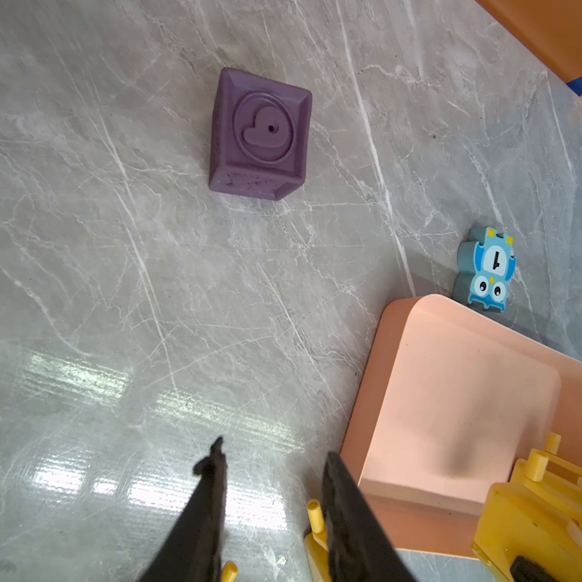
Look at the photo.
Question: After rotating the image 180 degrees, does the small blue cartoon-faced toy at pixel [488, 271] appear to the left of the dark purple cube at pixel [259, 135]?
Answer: yes

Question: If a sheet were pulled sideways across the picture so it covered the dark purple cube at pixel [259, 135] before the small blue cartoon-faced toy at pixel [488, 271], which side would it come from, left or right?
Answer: left

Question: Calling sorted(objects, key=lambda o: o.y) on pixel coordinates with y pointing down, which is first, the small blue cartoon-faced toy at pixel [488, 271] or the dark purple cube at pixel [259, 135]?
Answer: the dark purple cube

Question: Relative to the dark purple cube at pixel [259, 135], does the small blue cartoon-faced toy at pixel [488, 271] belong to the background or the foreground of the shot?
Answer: the background

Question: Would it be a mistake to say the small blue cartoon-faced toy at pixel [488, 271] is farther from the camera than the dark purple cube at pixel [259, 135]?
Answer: no

